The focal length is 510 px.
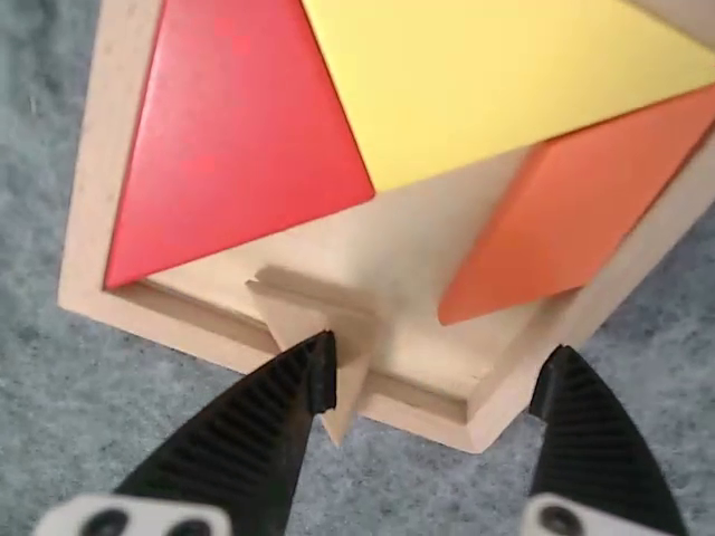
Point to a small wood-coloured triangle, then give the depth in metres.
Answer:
(318,325), 0.132 metres

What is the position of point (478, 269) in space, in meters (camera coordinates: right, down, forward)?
(0.030, 0.002, 0.119)

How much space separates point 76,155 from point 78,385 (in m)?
0.07

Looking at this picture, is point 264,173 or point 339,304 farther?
point 339,304

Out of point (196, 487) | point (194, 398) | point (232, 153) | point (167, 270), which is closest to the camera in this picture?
point (196, 487)

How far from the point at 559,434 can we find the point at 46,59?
0.416 feet

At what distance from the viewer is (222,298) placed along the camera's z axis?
133mm

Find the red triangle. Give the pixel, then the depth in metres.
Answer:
(235, 145), 0.105 metres

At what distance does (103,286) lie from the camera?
125 mm

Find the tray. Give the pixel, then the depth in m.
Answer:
[99,279], 0.123 m

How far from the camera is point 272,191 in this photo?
0.360ft

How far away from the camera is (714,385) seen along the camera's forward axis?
0.14 m

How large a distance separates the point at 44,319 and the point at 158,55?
85 mm

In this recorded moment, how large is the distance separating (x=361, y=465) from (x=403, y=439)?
17 mm

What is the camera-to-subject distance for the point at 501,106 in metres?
0.10

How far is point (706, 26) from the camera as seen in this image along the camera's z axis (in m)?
0.09

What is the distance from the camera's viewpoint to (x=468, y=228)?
11.8 centimetres

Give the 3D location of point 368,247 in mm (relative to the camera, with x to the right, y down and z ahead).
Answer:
(4, -4, 123)

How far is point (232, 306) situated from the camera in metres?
0.13

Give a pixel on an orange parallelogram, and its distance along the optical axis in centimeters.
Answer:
(571,212), 11.0 centimeters

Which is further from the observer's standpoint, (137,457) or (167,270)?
(137,457)

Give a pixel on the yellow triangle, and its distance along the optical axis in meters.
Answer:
[493, 79], 0.096 meters
